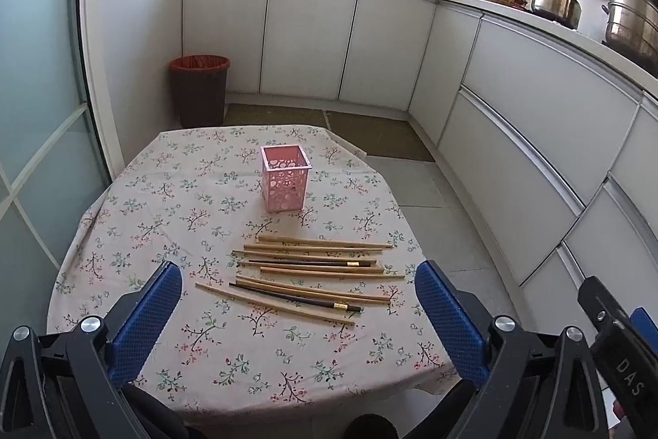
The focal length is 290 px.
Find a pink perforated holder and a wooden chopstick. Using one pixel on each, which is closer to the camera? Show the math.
Pink perforated holder: pixel (277, 185), depth ~ 50.1 cm
Wooden chopstick: pixel (314, 314), depth ~ 38.4 cm
Comparison: 38.4 < 50.1
Closer: wooden chopstick
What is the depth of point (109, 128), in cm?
51.9
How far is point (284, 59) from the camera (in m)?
1.30
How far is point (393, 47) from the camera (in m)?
1.27
